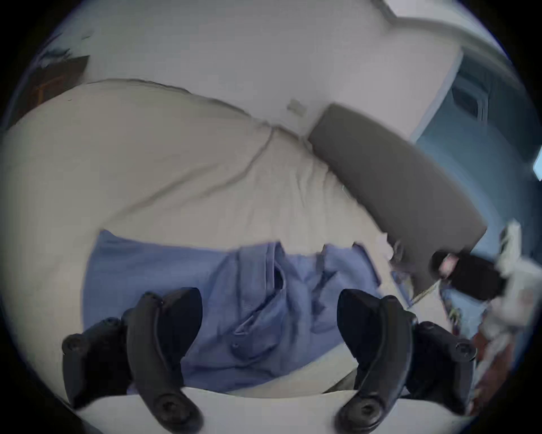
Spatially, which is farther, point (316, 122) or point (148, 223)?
point (316, 122)

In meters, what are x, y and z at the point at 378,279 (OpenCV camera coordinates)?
(0.318, 0.185, 0.387)

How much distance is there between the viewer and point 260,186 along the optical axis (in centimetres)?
36.6

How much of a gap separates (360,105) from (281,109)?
30.53 inches

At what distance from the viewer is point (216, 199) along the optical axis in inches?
10.21

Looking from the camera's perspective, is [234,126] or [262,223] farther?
[234,126]

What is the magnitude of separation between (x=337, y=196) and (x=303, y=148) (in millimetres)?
592

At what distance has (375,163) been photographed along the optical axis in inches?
31.25

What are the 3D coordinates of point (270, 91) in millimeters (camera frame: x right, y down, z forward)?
(-11, -1021, 1041)

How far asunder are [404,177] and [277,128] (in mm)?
1008

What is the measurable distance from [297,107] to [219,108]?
2.481ft

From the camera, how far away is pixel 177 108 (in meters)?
0.461

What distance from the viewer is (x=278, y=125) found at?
1.286m

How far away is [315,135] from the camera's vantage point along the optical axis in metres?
1.301

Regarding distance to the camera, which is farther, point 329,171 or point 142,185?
point 329,171

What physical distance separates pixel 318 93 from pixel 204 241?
60.54 inches

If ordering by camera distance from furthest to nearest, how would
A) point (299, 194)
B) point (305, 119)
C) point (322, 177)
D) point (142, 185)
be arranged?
1. point (305, 119)
2. point (322, 177)
3. point (299, 194)
4. point (142, 185)

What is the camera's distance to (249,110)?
112.8cm

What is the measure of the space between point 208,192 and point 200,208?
44 mm

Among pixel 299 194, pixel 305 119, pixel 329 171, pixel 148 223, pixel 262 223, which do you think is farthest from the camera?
pixel 305 119

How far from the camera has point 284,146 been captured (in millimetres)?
795

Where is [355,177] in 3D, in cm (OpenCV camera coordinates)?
(53.5, -25.6, 91.4)

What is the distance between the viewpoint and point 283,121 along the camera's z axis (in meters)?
1.264
